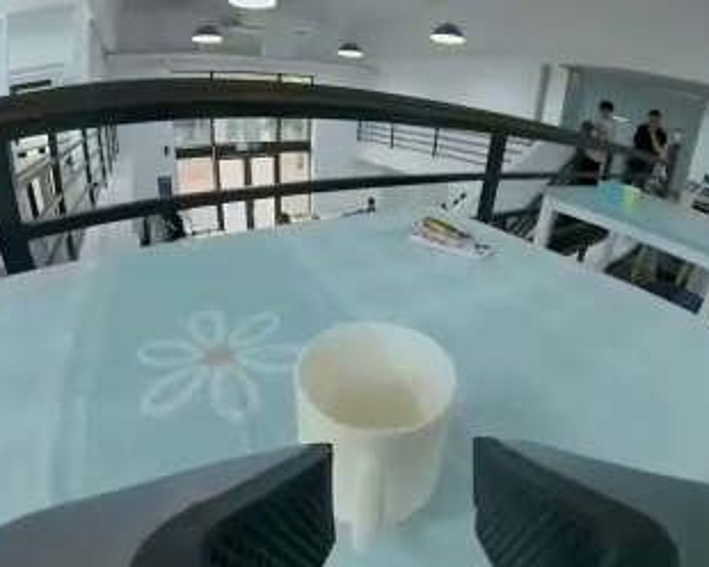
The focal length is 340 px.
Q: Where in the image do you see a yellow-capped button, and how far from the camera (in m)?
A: I can't answer that: there isn't a yellow-capped button in the photo.
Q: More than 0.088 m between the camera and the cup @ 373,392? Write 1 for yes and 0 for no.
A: 1
